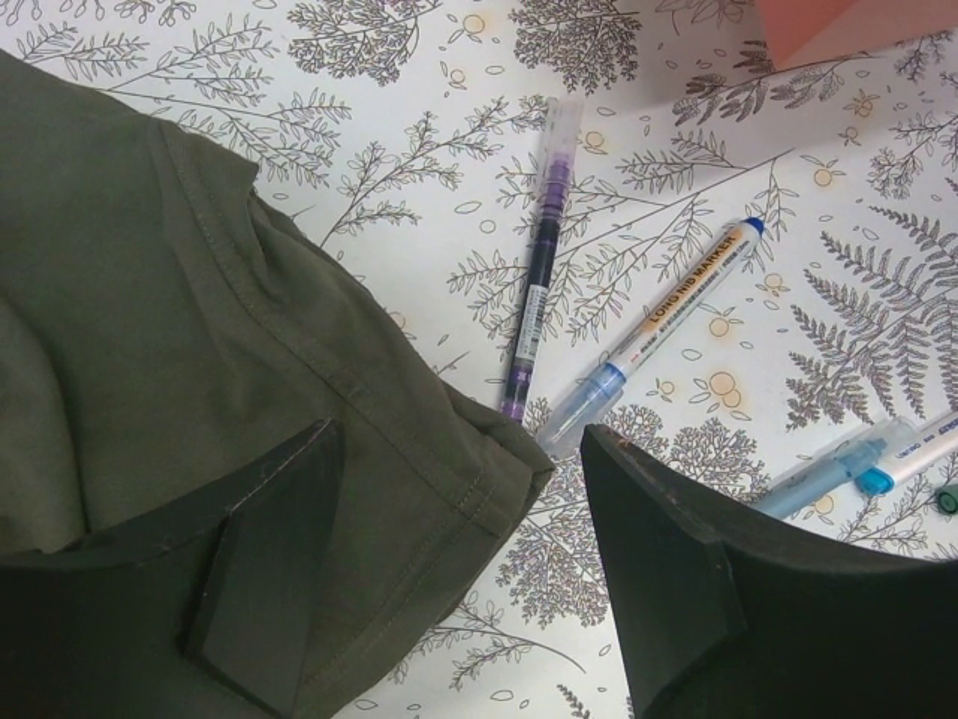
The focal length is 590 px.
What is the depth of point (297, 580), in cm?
11.1
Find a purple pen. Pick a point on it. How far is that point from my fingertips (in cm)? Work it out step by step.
Where the fingertips would meet: at (461, 436), depth: about 14.9 cm
Purple pen: at (563, 119), depth: about 24.5 cm
Ahead = object depth - fingertip depth = 24.5 - 14.9 = 9.6 cm
Right of the fingertips: about 4.2 cm
Down from the fingertips: about -12.1 cm
Distance = sqrt(ahead^2 + right^2 + down^2) = sqrt(9.6^2 + 4.2^2 + (-12.1)^2) = 16.0 cm
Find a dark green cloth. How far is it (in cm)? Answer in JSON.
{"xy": [181, 330], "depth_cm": 19.7}
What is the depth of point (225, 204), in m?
0.186
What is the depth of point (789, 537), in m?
0.078
